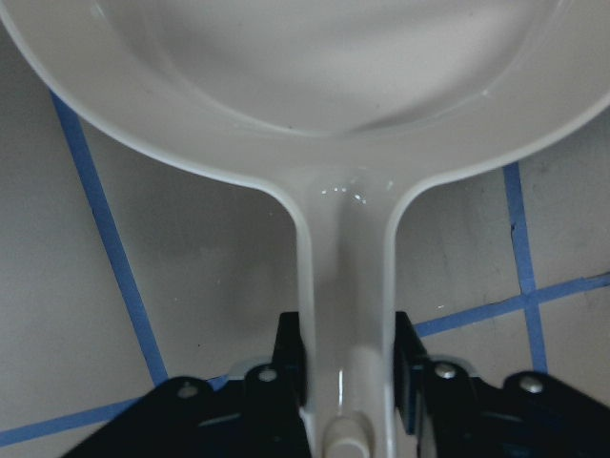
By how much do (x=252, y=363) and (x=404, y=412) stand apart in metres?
0.045

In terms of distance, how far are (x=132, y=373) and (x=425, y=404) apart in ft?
0.733

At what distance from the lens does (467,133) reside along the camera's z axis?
0.165 metres

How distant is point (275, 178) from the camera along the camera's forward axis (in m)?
0.143

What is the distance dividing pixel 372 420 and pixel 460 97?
0.435ft

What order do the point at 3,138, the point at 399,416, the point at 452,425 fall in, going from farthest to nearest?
the point at 3,138 → the point at 399,416 → the point at 452,425

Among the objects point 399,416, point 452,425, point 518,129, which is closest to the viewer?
point 452,425

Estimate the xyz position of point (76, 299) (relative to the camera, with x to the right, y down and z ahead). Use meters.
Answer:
(-0.136, 0.041, 0.257)

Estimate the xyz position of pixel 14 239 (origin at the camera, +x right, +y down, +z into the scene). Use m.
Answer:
(-0.166, 0.007, 0.247)

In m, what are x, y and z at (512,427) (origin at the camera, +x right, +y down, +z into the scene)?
(0.044, 0.044, 0.097)

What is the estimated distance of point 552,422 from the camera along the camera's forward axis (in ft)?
0.302

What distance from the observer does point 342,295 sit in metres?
0.145

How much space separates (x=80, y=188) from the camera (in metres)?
0.245

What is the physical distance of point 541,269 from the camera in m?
0.283

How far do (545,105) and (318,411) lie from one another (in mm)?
127

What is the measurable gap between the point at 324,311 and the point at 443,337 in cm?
17.0

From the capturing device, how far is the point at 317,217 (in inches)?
5.71

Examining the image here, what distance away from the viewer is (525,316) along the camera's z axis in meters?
0.289

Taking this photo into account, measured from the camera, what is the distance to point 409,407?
11.7cm

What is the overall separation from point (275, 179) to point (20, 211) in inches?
7.11

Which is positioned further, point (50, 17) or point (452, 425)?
point (50, 17)

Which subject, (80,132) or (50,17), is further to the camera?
(80,132)

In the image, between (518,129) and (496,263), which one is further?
(496,263)
